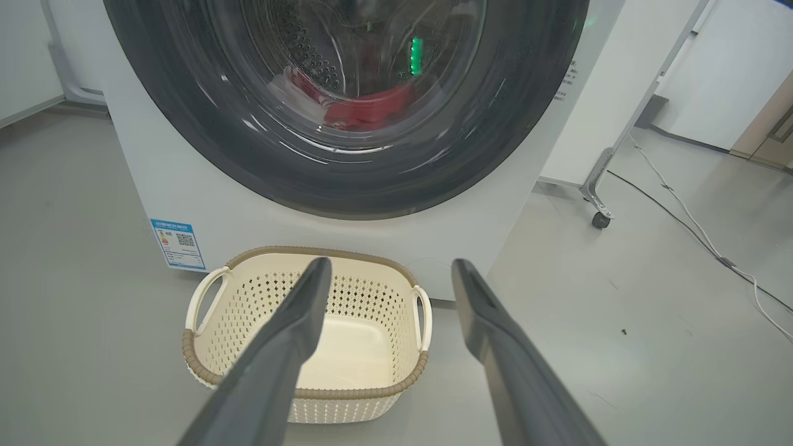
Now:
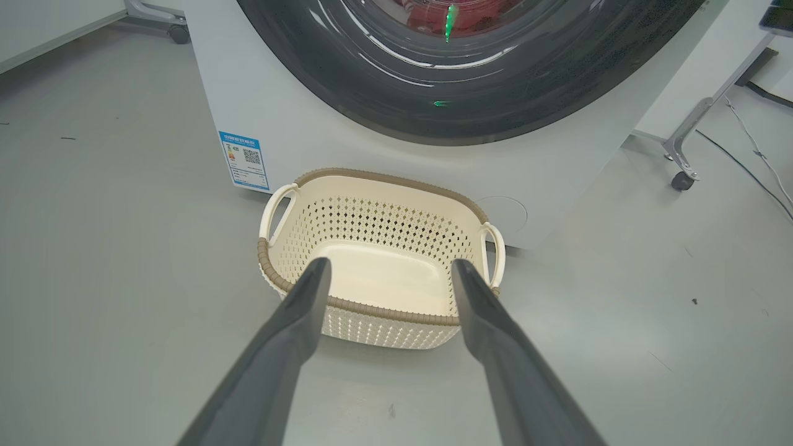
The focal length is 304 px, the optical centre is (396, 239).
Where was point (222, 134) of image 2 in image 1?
[153, 221]
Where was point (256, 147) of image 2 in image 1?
[189, 231]
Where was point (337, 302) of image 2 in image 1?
hidden
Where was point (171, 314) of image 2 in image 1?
[94, 416]
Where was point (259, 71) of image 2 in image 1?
[188, 164]
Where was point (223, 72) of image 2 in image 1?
[152, 166]
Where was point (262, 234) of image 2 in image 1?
[189, 325]
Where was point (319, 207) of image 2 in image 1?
[255, 284]
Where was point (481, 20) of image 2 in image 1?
[387, 114]
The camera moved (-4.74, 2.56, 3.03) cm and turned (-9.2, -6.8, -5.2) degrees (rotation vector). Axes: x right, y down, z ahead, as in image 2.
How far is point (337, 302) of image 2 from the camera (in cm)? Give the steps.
Match in image 1: hidden, so can't triangulate
Estimated depth ~ 31.0 cm
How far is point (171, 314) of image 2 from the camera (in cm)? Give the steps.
Match in image 1: (94, 416)
Lens distortion: too large to triangulate
Estimated depth ~ 42.2 cm
